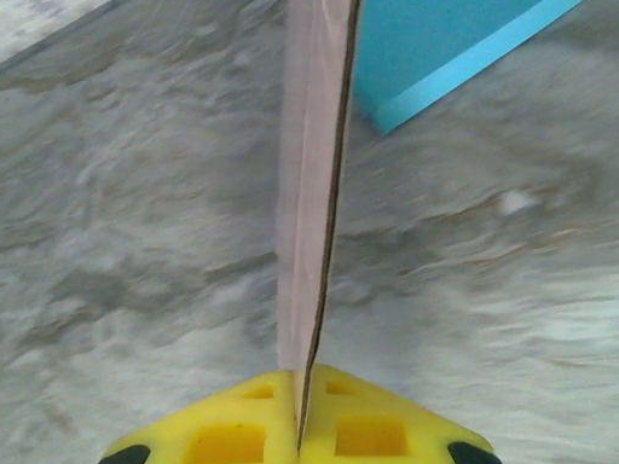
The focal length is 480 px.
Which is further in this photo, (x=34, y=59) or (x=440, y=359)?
(x=34, y=59)

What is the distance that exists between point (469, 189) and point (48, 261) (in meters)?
0.398

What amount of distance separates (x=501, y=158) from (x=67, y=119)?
454 mm

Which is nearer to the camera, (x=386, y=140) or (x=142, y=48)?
(x=386, y=140)

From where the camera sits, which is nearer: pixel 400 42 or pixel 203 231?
pixel 400 42

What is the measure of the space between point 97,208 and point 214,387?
22.1 cm

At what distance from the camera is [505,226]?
34.4 centimetres

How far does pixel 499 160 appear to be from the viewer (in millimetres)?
361

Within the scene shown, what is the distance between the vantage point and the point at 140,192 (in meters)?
0.453

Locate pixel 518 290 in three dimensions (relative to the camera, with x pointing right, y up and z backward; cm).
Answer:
(14.1, -4.0, -32.9)

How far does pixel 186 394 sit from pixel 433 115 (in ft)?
0.981

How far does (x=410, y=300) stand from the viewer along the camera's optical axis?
34.8cm

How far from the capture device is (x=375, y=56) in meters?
0.384

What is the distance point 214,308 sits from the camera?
15.40 inches

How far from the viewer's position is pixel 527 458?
29.7 centimetres

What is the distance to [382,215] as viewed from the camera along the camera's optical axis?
37.4cm

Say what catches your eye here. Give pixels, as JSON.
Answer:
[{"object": "paper box", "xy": [316, 144]}]

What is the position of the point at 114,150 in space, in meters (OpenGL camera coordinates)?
(-0.203, 0.085, -0.482)
